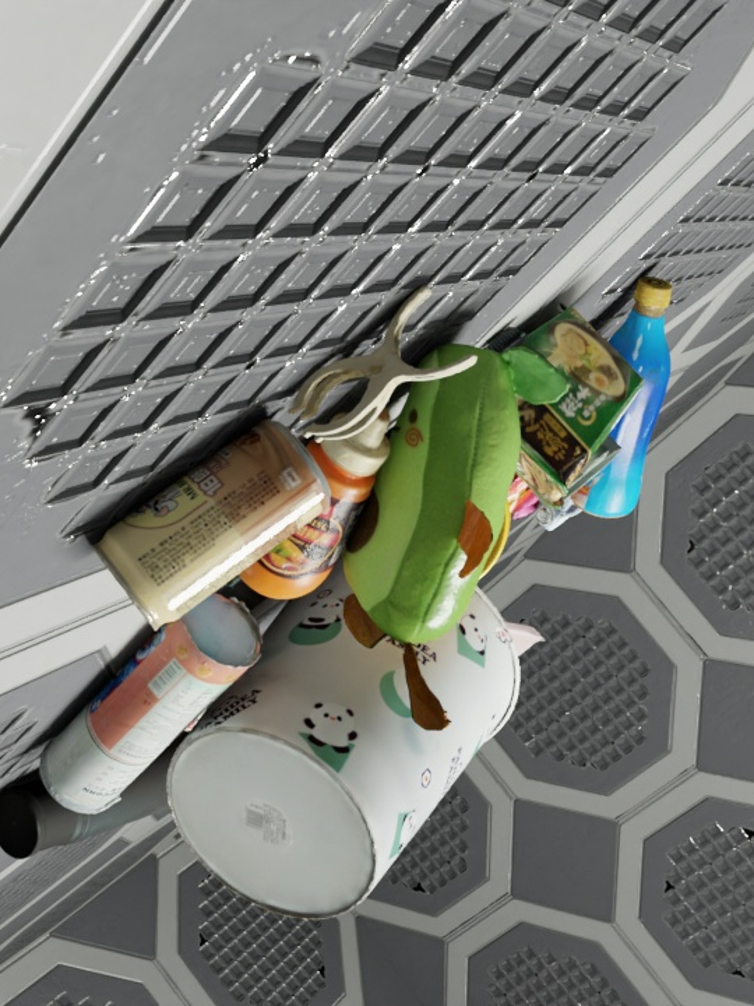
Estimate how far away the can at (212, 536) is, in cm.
66.9
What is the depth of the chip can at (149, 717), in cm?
97.0
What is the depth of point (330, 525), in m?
0.77
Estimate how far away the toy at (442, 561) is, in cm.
82.1
